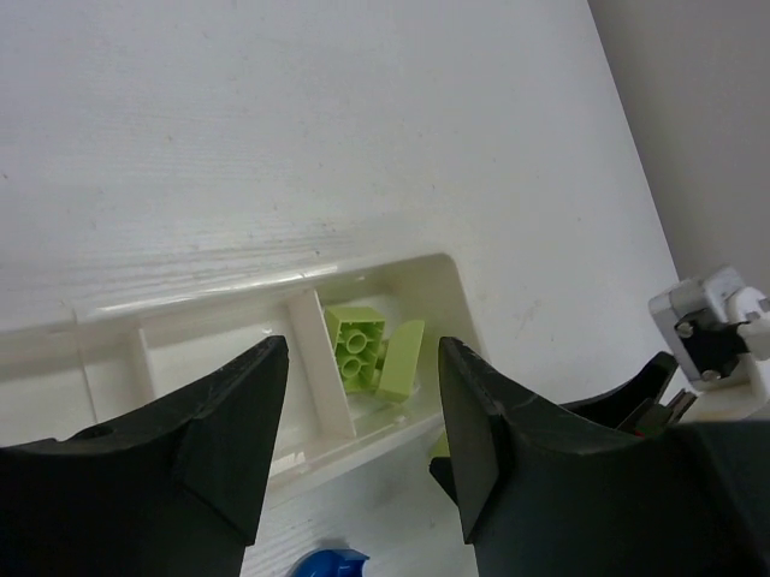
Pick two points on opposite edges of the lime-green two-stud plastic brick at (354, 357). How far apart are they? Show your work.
Physical size: about 5.2 cm
Edge pixels: (354, 307), (354, 392)
Size in pixels = 392 - 307 = 85 px
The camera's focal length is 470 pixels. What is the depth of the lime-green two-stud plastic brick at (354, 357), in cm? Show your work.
Distance from the camera = focal length * physical size / size in pixels = 470 * 5.2 / 85 = 28.8 cm
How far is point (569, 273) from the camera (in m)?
0.45
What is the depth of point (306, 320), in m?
0.27
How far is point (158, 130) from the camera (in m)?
0.27
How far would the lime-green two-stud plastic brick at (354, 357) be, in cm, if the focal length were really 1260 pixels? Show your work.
Distance from the camera = focal length * physical size / size in pixels = 1260 * 5.2 / 85 = 77.1 cm
